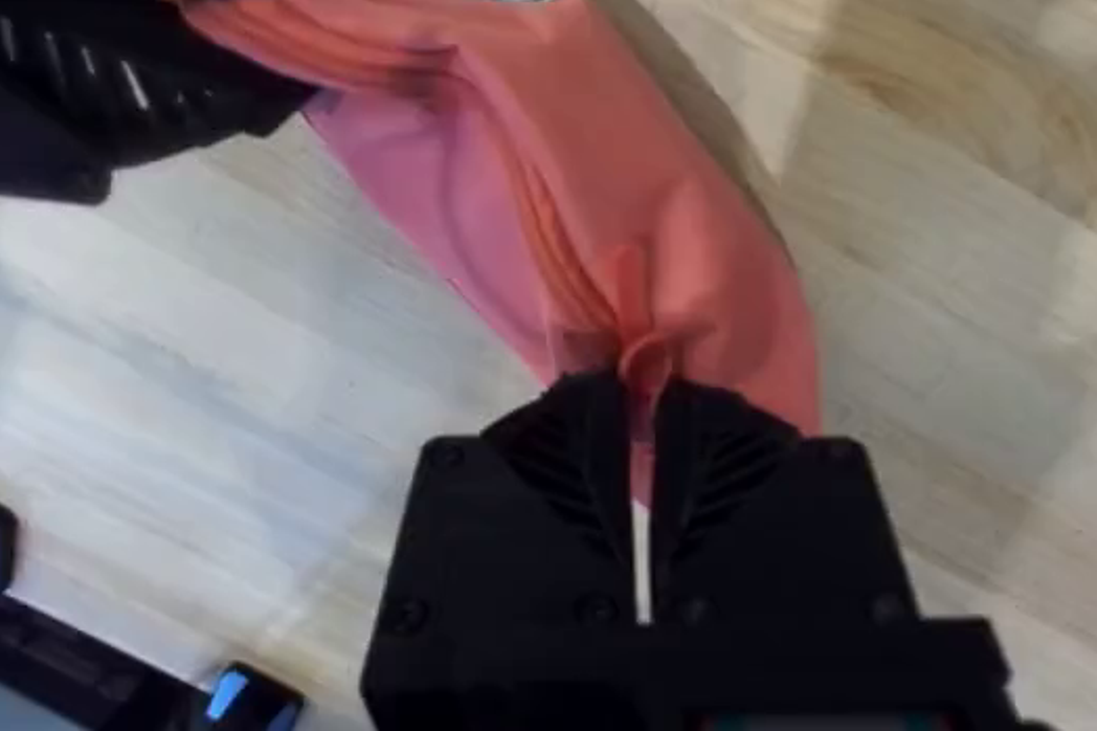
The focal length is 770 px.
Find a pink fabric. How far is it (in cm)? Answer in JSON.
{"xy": [501, 126], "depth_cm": 19.8}
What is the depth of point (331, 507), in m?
0.355
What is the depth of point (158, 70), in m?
0.167
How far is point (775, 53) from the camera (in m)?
0.235
